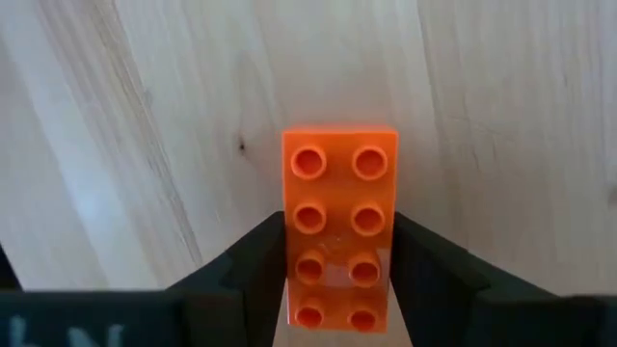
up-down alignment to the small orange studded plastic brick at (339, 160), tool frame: Up by 0.029 m.
